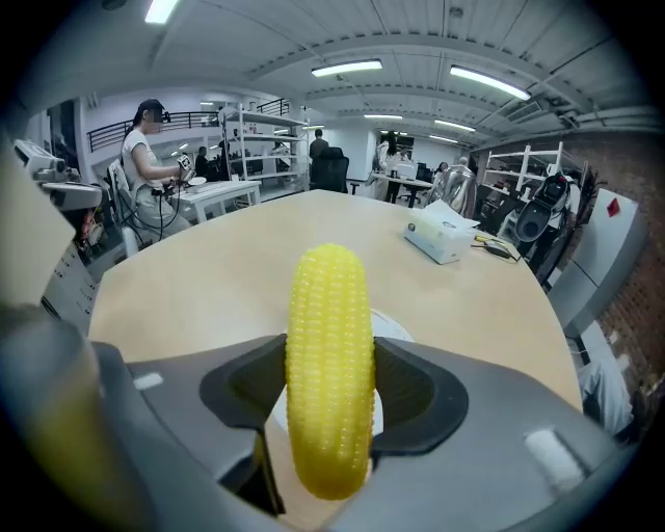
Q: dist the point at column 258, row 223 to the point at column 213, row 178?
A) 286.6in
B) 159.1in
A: B
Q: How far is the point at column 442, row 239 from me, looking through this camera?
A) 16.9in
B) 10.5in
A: B
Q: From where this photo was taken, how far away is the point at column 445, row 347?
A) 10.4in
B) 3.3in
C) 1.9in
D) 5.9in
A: D
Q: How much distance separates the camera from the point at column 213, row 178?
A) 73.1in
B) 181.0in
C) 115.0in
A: C
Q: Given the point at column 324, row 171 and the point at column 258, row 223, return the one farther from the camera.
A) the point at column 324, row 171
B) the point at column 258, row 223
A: A
